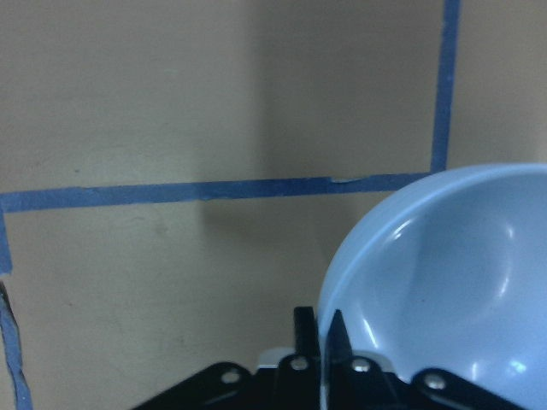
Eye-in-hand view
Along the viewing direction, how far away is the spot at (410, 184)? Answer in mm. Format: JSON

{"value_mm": 219}

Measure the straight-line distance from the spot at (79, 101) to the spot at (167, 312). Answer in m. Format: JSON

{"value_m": 0.121}

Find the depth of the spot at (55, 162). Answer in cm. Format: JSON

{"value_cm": 20.0}

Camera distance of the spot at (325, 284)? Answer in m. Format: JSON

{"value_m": 0.177}

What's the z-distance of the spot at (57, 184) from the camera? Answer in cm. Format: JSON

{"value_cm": 20.2}

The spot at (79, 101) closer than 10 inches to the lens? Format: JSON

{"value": true}

